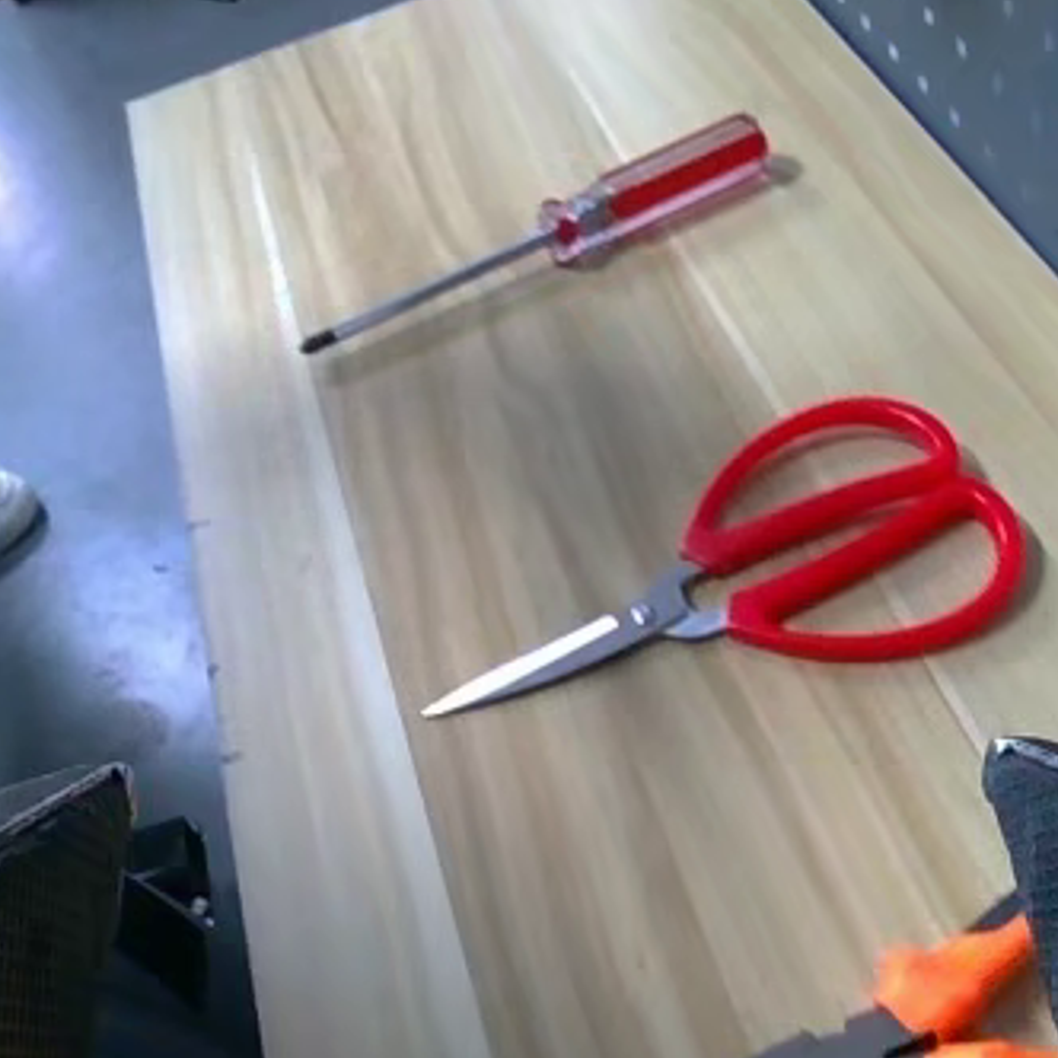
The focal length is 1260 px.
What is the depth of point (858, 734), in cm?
32.0
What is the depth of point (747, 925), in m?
0.298
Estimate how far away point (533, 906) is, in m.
0.314
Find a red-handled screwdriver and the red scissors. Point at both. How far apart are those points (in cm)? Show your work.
Red-handled screwdriver: at (724, 157), depth ≈ 45.0 cm
Red scissors: at (906, 505), depth ≈ 35.6 cm
Offset in the image plane ≈ 14.4 cm
Depth offset = 45.0 - 35.6 = 9.4 cm
Total distance = √(offset in the image plane² + depth offset²) = √(14.4² + 9.4²) = 17.2 cm
